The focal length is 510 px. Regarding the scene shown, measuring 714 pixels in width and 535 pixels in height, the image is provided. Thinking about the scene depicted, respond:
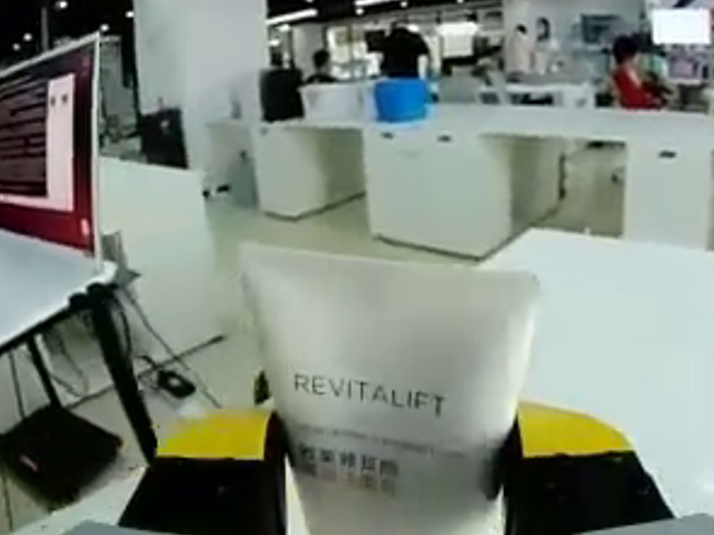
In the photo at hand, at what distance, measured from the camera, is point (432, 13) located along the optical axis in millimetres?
4904

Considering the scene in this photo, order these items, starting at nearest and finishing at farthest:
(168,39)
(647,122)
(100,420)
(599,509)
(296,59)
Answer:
(599,509) → (100,420) → (647,122) → (168,39) → (296,59)

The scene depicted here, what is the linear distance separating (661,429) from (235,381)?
5.564ft

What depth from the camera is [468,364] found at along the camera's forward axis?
3.52 inches

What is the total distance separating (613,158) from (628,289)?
4.59m

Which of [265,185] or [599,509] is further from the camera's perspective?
[265,185]

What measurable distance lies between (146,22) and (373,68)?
2.38 metres

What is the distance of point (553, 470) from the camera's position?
0.263ft

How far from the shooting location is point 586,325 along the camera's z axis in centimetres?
65.4

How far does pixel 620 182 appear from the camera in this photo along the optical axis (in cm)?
386.9

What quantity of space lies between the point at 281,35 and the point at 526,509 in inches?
219.72

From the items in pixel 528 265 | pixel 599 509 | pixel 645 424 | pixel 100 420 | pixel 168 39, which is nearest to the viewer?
pixel 599 509

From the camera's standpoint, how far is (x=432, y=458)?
0.315 feet

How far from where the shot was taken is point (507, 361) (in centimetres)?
8.9

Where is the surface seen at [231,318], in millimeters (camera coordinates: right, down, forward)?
(-603, 254, 2412)

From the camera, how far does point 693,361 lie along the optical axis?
52.2 cm

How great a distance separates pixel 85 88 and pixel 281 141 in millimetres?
3254

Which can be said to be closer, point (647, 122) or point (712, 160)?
point (712, 160)

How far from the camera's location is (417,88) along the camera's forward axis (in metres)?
2.94

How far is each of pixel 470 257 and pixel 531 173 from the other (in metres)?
0.76

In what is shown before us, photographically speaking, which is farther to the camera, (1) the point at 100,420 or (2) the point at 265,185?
(2) the point at 265,185

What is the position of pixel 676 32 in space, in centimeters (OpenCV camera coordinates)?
(295.3, -207.6, 368.5)

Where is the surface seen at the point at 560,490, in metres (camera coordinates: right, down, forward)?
(0.032, 0.038, 0.075)
